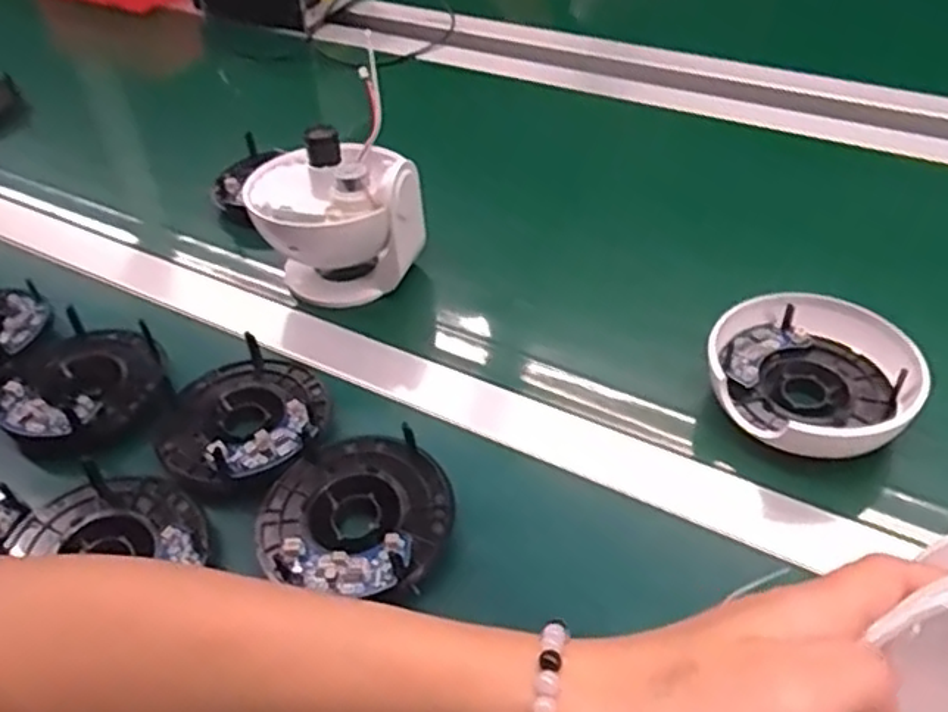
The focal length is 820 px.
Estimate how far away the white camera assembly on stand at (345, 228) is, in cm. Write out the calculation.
Opposite edges: (243, 204), (423, 204)
Real size ≈ 13.0 cm
Apparent size = 423 - 243 = 180 px
Depth = focal length × real size / apparent size = 820 × 13.0 / 180 = 59.2 cm
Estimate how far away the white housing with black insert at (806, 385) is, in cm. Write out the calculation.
Opposite edges: (709, 376), (931, 376)
Real size ≈ 13.0 cm
Apparent size = 931 - 709 = 222 px
Depth = focal length × real size / apparent size = 820 × 13.0 / 222 = 48.0 cm
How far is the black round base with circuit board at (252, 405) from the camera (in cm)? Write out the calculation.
Opposite edges: (177, 481), (303, 365)
Real size ≈ 10.2 cm
Apparent size = √((303 - 177)² + (481 - 365)²) = 171 px
Depth = focal length × real size / apparent size = 820 × 10.2 / 171 = 48.9 cm
